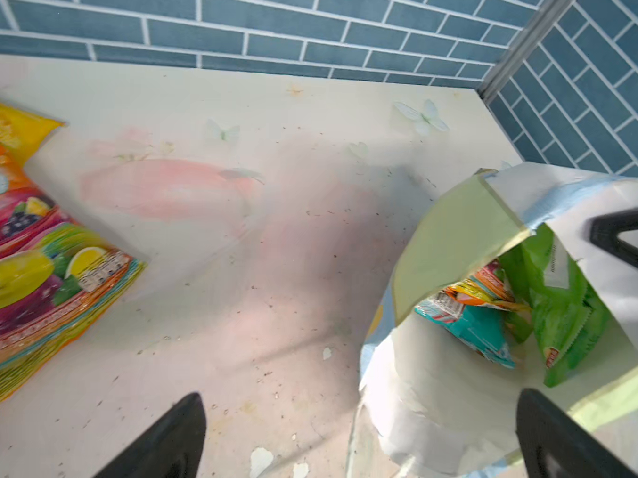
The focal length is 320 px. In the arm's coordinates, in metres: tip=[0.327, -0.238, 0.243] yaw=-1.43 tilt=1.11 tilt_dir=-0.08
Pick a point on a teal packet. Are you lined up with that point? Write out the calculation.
Teal packet: pixel (476, 328)
Where the gripper would land if it went straight down: (246, 439)
Gap right in the image ≈ 0.227 m
Gap up in the image ≈ 0.095 m
Image right, in the arm's axes = (cos(yaw), sin(yaw)) = (cos(-1.43), sin(-1.43)) = (0.140, -0.990)
Image up, in the arm's axes = (-sin(yaw), cos(yaw)) = (0.990, 0.140)
Move = gap right * image right + gap up * image up = 0.227 * (0.140, -0.990) + 0.095 * (0.990, 0.140) = (0.126, -0.211) m
New position = tip + move = (0.327, -0.238) + (0.126, -0.211) = (0.453, -0.449) m
Length of the move = sqrt(0.126^2 + (-0.211)^2) = 0.246 m
Lined up (within 0.02 m)? 0.246 >= 0.02, so no
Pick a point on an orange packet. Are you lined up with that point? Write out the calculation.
Orange packet: pixel (482, 287)
Where the gripper would land if it went straight down: (246, 439)
Gap right in the image ≈ 0.209 m
Gap up in the image ≈ 0.124 m
Image right, in the arm's axes = (cos(yaw), sin(yaw)) = (cos(-1.43), sin(-1.43)) = (0.140, -0.990)
Image up, in the arm's axes = (-sin(yaw), cos(yaw)) = (0.990, 0.140)
Move = gap right * image right + gap up * image up = 0.209 * (0.140, -0.990) + 0.124 * (0.990, 0.140) = (0.152, -0.190) m
New position = tip + move = (0.327, -0.238) + (0.152, -0.190) = (0.479, -0.428) m
Length of the move = sqrt(0.152^2 + (-0.190)^2) = 0.243 m
Lined up (within 0.02 m)? 0.243 >= 0.02, so no
